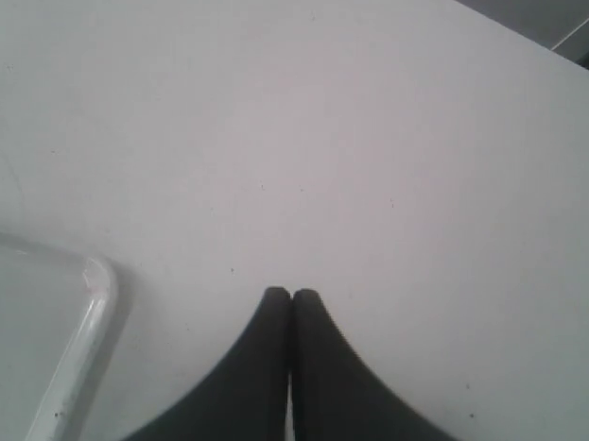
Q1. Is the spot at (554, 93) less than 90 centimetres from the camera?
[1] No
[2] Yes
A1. [2] Yes

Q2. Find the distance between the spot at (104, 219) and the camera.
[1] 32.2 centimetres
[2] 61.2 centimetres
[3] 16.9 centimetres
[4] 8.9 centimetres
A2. [1] 32.2 centimetres

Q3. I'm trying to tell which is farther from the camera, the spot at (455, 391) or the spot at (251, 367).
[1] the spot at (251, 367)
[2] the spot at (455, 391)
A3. [2] the spot at (455, 391)

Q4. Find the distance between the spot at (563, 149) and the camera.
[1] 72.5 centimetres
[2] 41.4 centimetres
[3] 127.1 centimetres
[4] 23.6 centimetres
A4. [2] 41.4 centimetres

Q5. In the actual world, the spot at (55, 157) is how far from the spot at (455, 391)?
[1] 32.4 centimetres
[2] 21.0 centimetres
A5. [1] 32.4 centimetres

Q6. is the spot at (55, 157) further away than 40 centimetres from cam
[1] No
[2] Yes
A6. [1] No

